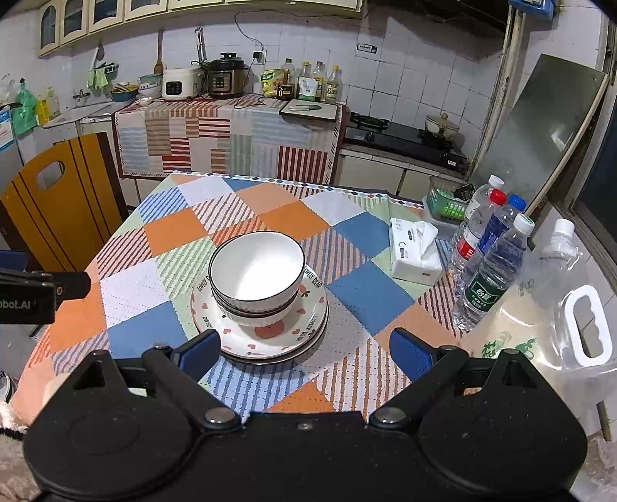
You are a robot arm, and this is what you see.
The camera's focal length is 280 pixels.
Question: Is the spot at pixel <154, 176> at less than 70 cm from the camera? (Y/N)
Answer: N

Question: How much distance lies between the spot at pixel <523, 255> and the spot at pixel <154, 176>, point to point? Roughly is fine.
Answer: 184 cm

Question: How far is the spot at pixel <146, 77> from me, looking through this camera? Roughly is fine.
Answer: 138 cm

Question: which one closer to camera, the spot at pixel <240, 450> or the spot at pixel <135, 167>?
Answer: the spot at pixel <240, 450>

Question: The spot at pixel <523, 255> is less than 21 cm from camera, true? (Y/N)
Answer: N

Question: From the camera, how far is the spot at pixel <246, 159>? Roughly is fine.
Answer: 146 cm

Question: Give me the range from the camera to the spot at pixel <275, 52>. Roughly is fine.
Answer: 138 cm

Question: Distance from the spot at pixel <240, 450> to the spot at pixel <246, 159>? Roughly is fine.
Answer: 157 cm

